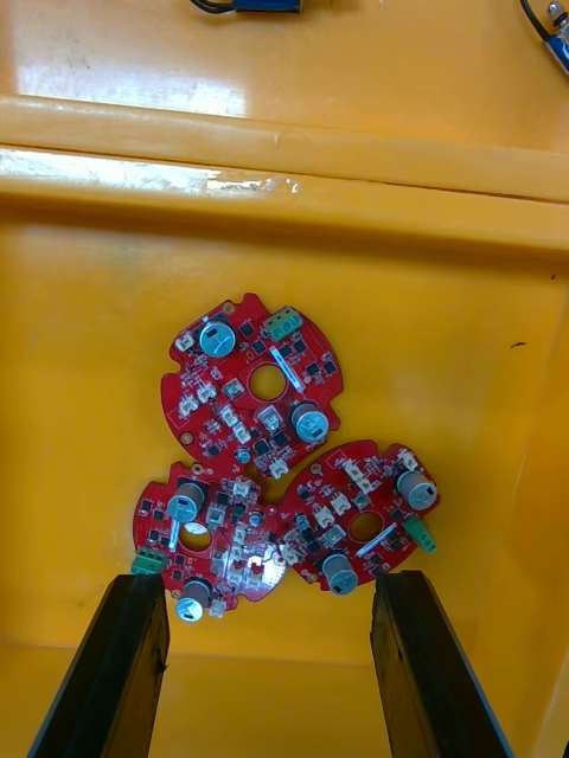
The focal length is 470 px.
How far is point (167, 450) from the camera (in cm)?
25.6
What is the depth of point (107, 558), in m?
0.276
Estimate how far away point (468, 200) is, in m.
0.160
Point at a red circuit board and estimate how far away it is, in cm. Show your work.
Location: (195, 404)
Endpoints: (182, 442), (321, 332)
Size in the image = sqrt((321 - 182)**2 + (442 - 332)**2) = 177 px
Real size ~ 9.1 cm
Depth = focal length * real size / size in the image = 470 * 9.1 / 177 = 24.2 cm
